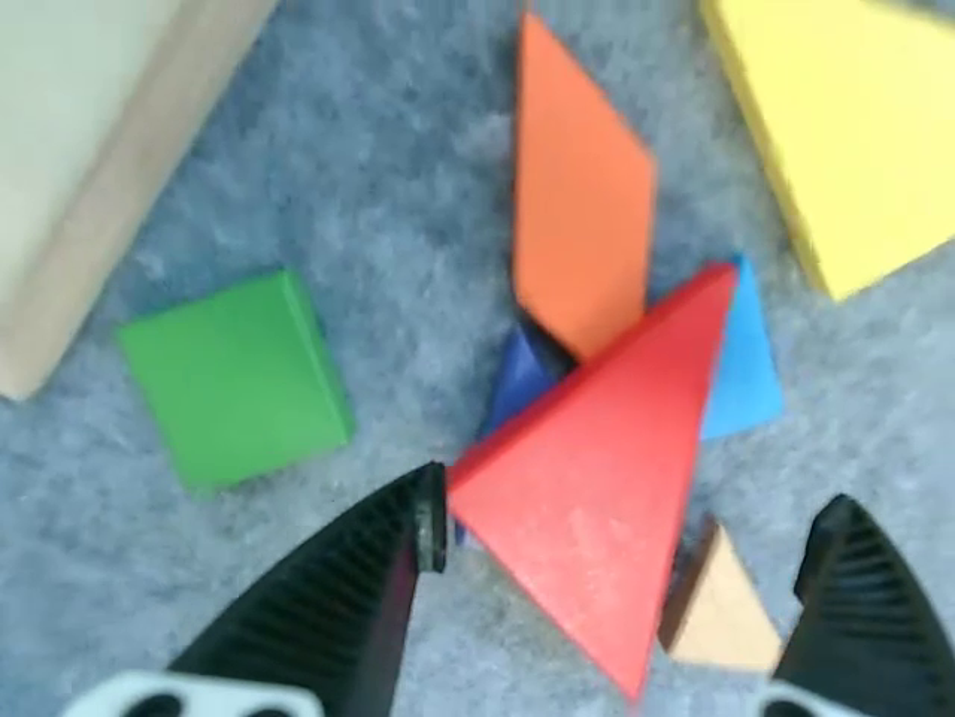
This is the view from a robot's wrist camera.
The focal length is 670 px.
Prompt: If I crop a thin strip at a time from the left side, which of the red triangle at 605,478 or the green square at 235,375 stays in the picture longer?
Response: the red triangle

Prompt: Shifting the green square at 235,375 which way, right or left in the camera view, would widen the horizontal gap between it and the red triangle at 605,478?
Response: left

